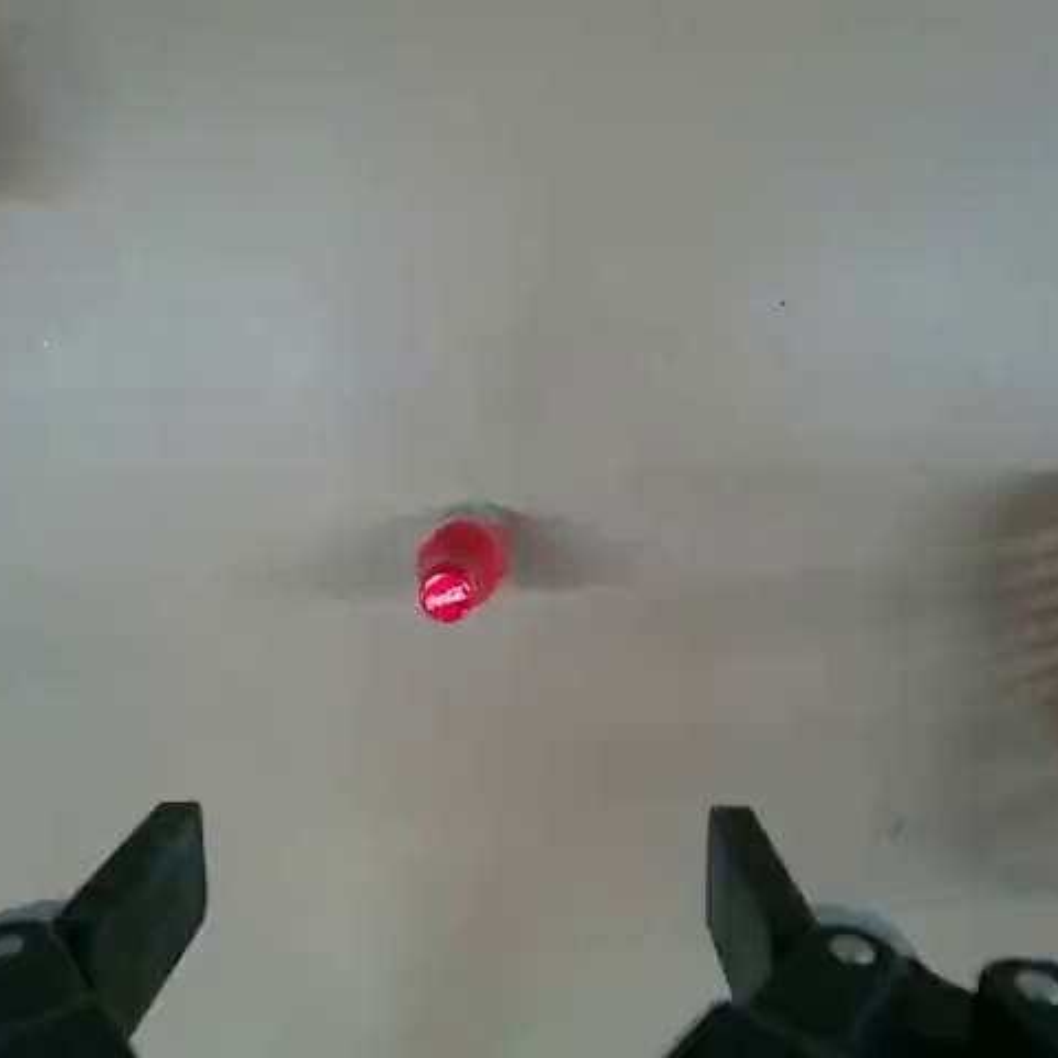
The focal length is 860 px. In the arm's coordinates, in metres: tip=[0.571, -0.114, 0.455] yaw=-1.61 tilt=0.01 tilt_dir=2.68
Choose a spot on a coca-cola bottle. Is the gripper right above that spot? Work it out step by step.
Coca-cola bottle: pixel (455, 569)
Where the gripper would land: (508, 525)
Error right in the picture ≈ -0.025 m
Error up in the picture ≈ -0.004 m
Picture right, in the arm's axes = (cos(yaw), sin(yaw)) = (cos(-1.61), sin(-1.61)) = (-0.039, -0.999)
Picture up, in the arm's axes = (-sin(yaw), cos(yaw)) = (0.999, -0.039)
Move = error right × picture right + error up × picture up = -0.025 × (-0.039, -0.999) + (-0.004) × (0.999, -0.039) = (-0.003, 0.025) m
New position = tip + move = (0.571, -0.114) + (-0.003, 0.025) = (0.568, -0.089) m
Length of the move = √((-0.003)² + 0.025²) = 0.025 m
Lined up (within 0.02 m)? 0.025 ≥ 0.02, so no
